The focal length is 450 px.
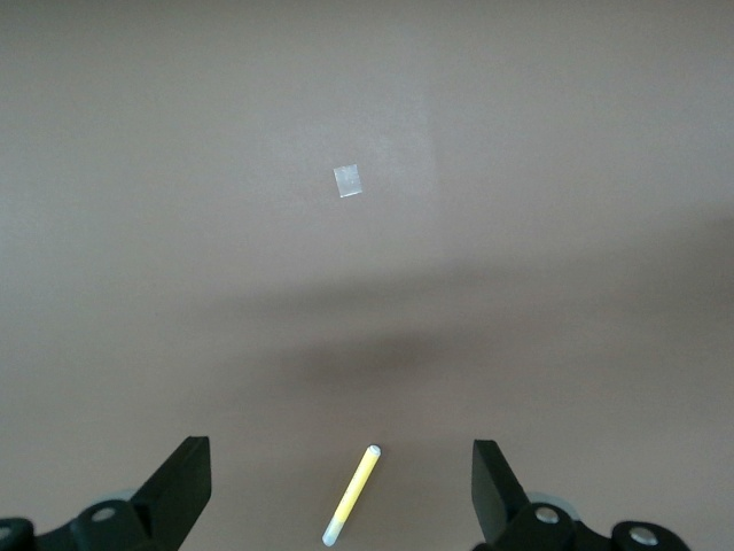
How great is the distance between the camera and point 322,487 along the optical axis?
1.695 feet

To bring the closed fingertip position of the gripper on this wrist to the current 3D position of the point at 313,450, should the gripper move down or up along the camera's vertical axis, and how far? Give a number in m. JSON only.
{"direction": "down", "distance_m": 0.133}

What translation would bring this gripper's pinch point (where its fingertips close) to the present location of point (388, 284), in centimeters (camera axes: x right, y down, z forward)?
(2.9, -5.8, 31.3)

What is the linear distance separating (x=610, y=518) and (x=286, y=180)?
1.774 ft

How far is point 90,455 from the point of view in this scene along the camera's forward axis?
1.672 ft

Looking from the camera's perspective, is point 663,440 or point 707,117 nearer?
point 707,117

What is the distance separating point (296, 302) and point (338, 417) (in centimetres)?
14.0

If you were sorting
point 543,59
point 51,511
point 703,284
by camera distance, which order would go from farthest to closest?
point 51,511, point 703,284, point 543,59

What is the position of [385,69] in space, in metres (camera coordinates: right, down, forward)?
(0.015, -0.211, 0.442)

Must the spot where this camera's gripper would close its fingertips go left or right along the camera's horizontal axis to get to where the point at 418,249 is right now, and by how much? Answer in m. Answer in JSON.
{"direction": "right", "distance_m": 0.060}

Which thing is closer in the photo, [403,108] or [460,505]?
[403,108]

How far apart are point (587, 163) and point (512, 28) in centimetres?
15.6

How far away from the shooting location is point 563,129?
452 millimetres

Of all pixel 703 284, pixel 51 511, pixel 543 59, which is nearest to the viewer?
pixel 543 59

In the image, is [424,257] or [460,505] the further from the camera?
[460,505]

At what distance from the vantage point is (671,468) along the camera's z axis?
51.4 centimetres

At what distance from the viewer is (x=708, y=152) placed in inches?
17.94

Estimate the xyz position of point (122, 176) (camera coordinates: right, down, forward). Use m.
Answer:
(-0.258, -0.108, 0.458)

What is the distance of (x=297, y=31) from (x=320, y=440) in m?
0.434

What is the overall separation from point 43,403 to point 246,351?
242 mm

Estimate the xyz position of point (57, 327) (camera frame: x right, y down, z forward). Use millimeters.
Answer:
(-344, 52, 484)

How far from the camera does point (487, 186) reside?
0.461 m

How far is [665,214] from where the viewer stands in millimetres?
466

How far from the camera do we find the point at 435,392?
0.497 m

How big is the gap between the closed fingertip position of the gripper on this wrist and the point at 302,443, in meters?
0.371

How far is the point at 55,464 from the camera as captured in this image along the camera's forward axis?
511 mm

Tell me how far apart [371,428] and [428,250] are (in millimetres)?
211
